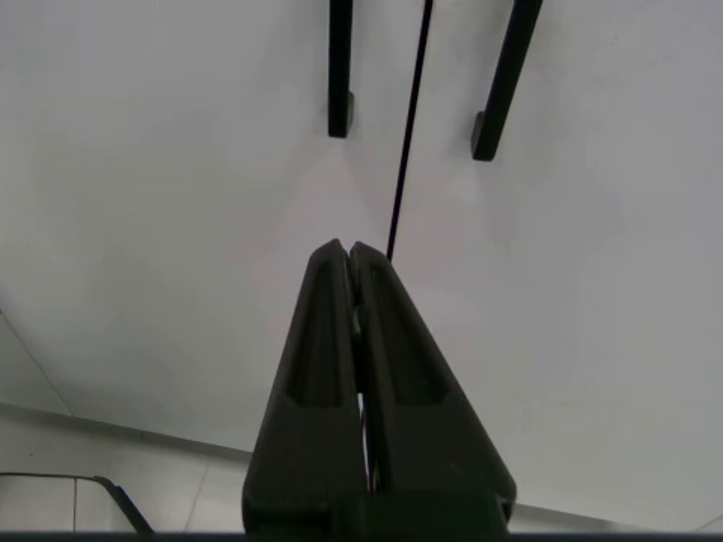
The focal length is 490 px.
Let me know the depth of point (413, 53). (in meters) Format: JSON
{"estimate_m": 0.241}
Checking: how far is point (134, 73) from my camera right now in meters? Format: JSON
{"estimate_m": 0.258}
which is nearer, point (20, 264) or point (603, 282)
Format: JSON
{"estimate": "point (603, 282)"}
